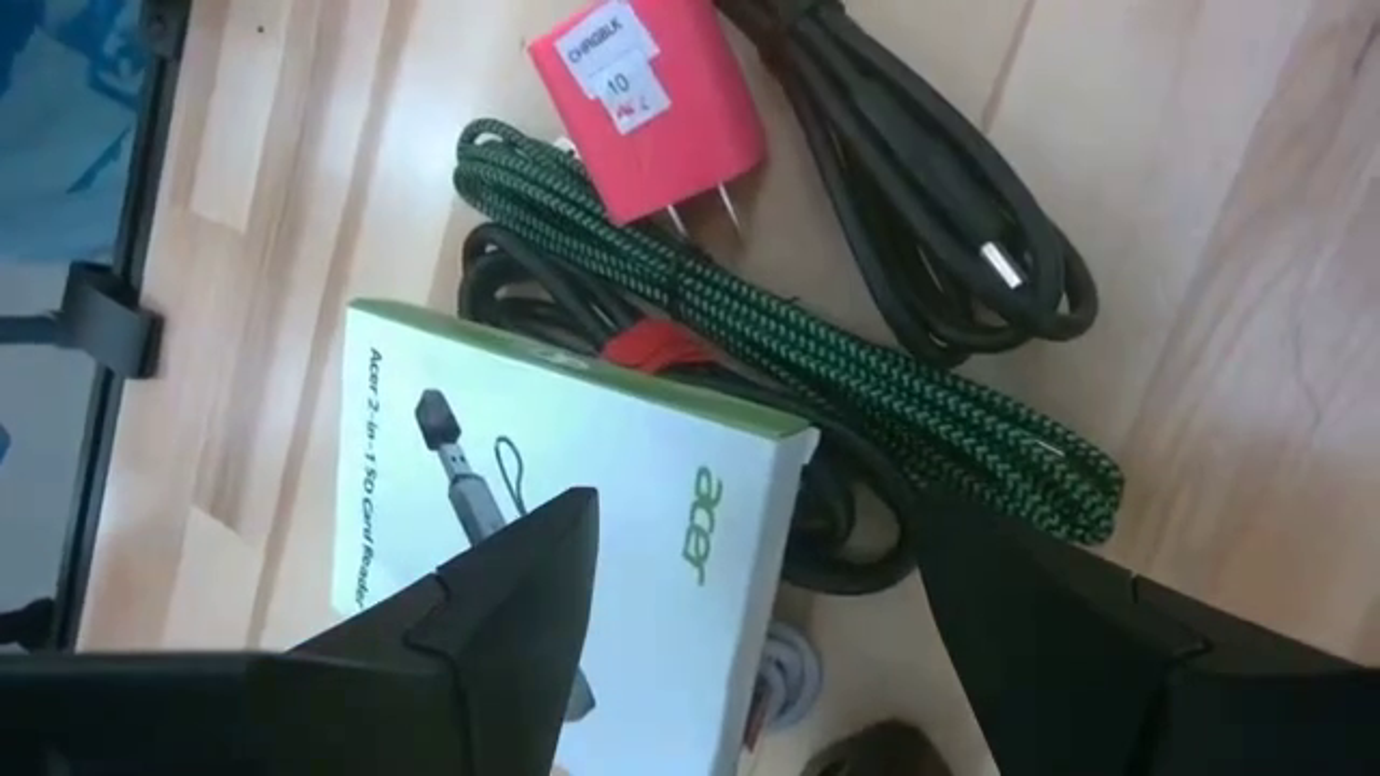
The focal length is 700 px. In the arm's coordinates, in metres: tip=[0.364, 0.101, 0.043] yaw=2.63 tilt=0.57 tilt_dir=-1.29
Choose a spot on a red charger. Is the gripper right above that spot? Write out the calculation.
Red charger: at (639, 72)
Going straight down, the gripper lands at: (768, 508)
Offset right in the image ≈ -0.027 m
Offset up in the image ≈ 0.078 m
Image right, in the arm's axes = (cos(yaw), sin(yaw)) = (cos(2.63), sin(2.63)) = (-0.872, 0.490)
Image up, in the arm's axes = (-sin(yaw), cos(yaw)) = (-0.490, -0.872)
Move = offset right × image right + offset up × image up = -0.027 × (-0.872, 0.490) + 0.078 × (-0.490, -0.872) = (-0.015, -0.081) m
Goal = tip + move = (0.364, 0.101) + (-0.015, -0.081) = (0.349, 0.020) m
Distance to move = √((-0.015)² + (-0.081)²) = 0.082 m
Lined up (within 0.02 m)? 0.082 ≥ 0.02, so no
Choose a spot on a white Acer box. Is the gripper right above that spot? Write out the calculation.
White Acer box: at (490, 421)
Going straight down, the gripper lands at: (768, 508)
Offset right in the image ≈ -0.062 m
Offset up in the image ≈ 0.014 m
Image right, in the arm's axes = (cos(yaw), sin(yaw)) = (cos(2.63), sin(2.63)) = (-0.872, 0.490)
Image up, in the arm's axes = (-sin(yaw), cos(yaw)) = (-0.490, -0.872)
Move = offset right × image right + offset up × image up = -0.062 × (-0.872, 0.490) + 0.014 × (-0.490, -0.872) = (0.047, -0.043) m
Goal = tip + move = (0.364, 0.101) + (0.047, -0.043) = (0.411, 0.058) m
Distance to move = √(0.047² + (-0.043)²) = 0.064 m
Lined up (within 0.02 m)? 0.064 ≥ 0.02, so no
